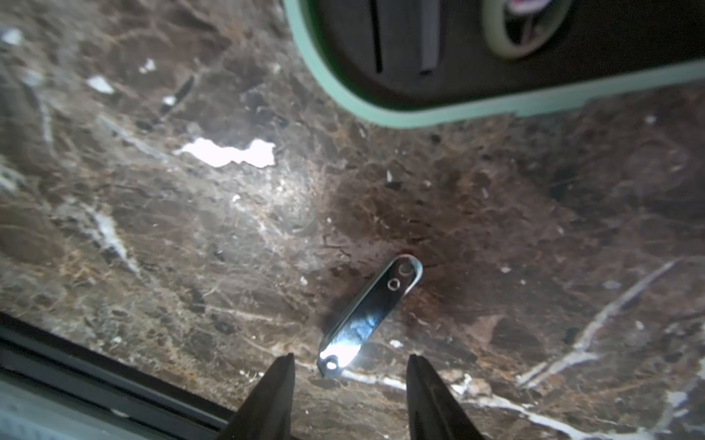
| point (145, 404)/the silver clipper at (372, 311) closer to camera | the silver clipper at (372, 311) |
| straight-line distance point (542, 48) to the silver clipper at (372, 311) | 0.084 metres |
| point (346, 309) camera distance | 0.102 metres |
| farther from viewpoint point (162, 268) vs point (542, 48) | point (162, 268) |
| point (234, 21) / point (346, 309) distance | 0.095 metres |
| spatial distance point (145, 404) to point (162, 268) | 0.110 metres |
